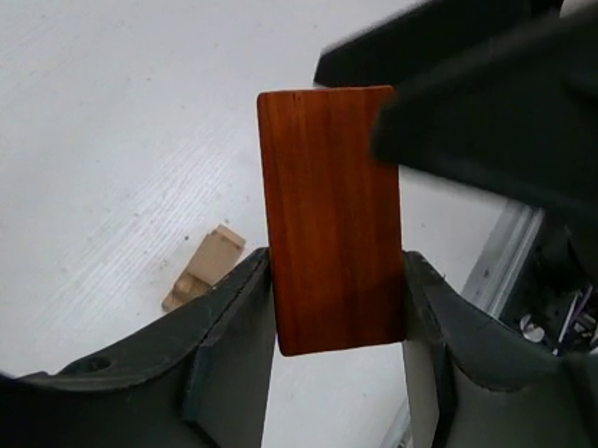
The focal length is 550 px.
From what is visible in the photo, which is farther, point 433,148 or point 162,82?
point 162,82

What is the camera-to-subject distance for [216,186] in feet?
1.806

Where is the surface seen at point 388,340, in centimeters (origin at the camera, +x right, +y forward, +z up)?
(1.4, 8.4, -1.8)

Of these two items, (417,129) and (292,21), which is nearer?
(417,129)

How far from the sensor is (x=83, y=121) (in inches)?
21.25

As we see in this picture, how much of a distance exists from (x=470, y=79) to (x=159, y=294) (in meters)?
0.446

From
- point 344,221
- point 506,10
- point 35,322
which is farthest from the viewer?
point 35,322

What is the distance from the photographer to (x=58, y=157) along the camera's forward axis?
522mm

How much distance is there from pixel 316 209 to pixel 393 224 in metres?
0.018

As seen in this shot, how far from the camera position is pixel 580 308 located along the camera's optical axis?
1.981 feet

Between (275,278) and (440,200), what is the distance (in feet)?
1.674

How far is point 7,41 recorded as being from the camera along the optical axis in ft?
1.796

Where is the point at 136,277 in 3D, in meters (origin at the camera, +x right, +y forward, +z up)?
(-0.142, 0.505, -0.047)

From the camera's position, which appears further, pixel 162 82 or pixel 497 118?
pixel 162 82

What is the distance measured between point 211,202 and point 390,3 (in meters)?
0.366

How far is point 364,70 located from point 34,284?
1.304ft

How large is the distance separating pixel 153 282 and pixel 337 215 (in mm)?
409

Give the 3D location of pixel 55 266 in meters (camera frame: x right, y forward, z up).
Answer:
(-0.206, 0.491, -0.035)

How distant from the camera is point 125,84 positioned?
562 millimetres

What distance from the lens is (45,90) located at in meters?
0.540

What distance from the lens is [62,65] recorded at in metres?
0.553

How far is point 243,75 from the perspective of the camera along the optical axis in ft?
1.971

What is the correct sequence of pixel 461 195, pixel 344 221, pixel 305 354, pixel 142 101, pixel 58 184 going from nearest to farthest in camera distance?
1. pixel 305 354
2. pixel 344 221
3. pixel 58 184
4. pixel 142 101
5. pixel 461 195
